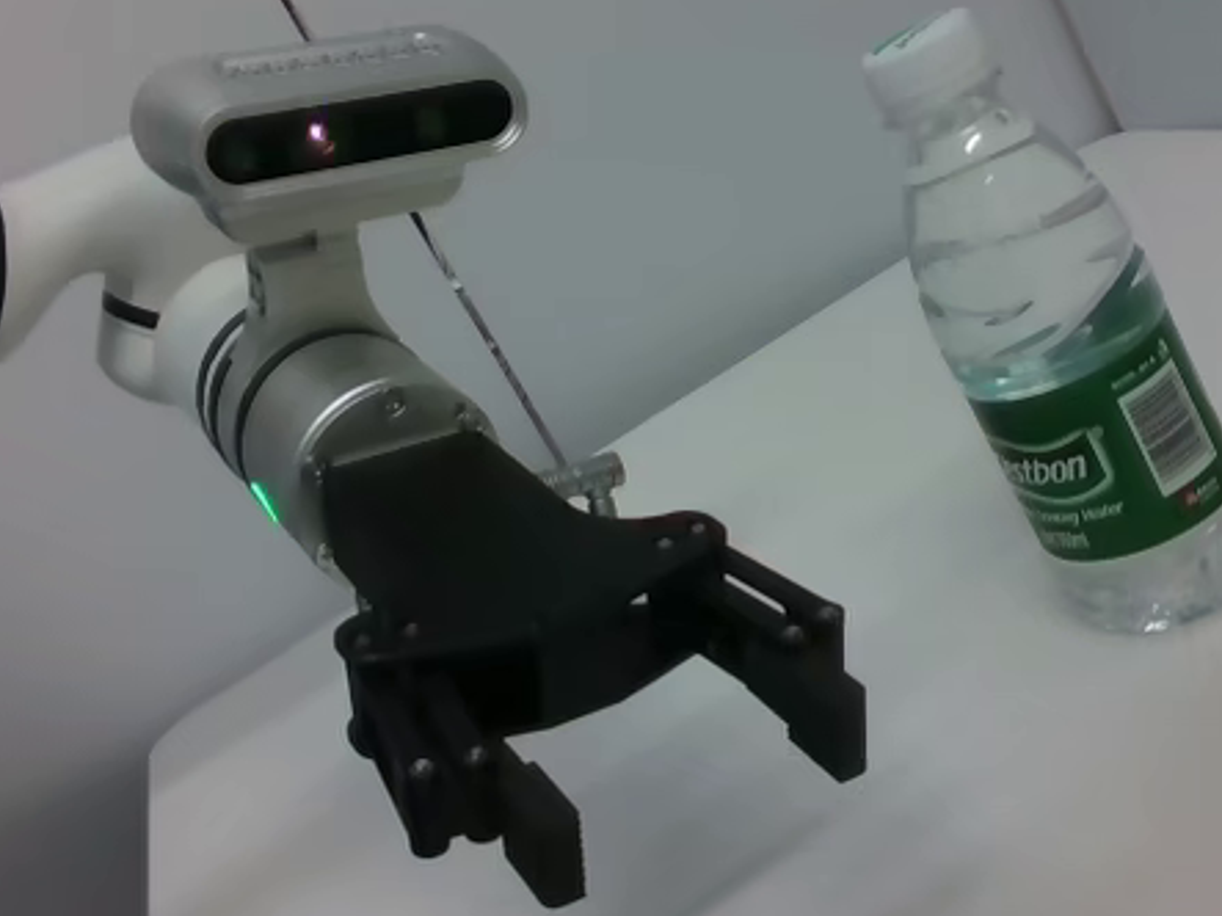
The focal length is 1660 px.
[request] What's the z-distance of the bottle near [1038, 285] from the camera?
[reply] Maybe 43.6 centimeters.
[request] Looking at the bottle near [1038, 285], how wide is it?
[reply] Roughly 5.7 centimeters.
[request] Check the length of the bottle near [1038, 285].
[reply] 18.0 centimeters, roughly.
